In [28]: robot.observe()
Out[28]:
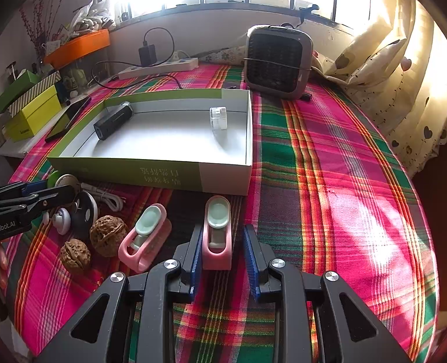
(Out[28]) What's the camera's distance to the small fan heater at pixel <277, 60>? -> 24 centimetres.
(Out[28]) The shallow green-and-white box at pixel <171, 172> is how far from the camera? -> 13 centimetres.
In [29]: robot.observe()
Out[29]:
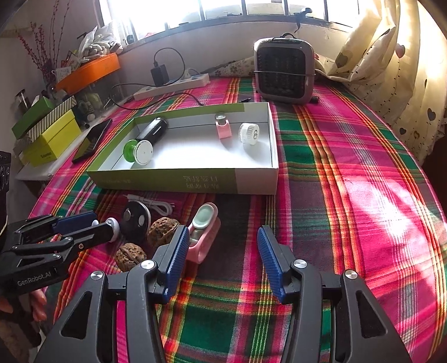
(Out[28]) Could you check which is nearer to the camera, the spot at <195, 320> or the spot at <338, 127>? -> The spot at <195, 320>.
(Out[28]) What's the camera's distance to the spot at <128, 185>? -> 16 centimetres.
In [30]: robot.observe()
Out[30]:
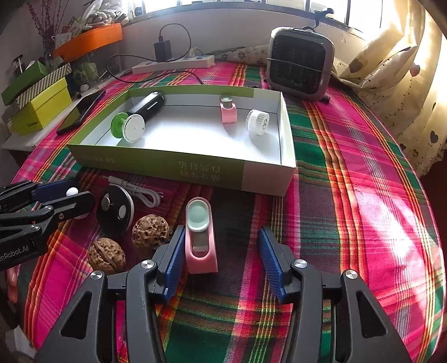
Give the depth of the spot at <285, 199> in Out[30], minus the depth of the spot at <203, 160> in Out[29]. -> -8 centimetres.
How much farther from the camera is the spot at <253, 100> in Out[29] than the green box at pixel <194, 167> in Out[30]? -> 21 centimetres.
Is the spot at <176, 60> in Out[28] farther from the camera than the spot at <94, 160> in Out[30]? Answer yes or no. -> Yes.
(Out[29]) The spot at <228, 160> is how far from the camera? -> 21 centimetres.
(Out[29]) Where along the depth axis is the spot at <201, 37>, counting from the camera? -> 46 centimetres.
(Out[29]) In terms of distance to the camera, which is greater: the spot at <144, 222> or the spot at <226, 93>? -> The spot at <226, 93>.
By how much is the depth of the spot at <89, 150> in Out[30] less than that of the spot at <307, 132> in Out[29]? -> 9 centimetres.
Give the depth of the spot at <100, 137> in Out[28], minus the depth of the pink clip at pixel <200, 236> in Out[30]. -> 10 centimetres.
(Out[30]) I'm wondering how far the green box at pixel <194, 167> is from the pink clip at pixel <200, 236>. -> 5 centimetres.
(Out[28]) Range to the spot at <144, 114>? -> 24 centimetres.
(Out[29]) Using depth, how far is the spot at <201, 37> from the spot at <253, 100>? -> 37 centimetres.
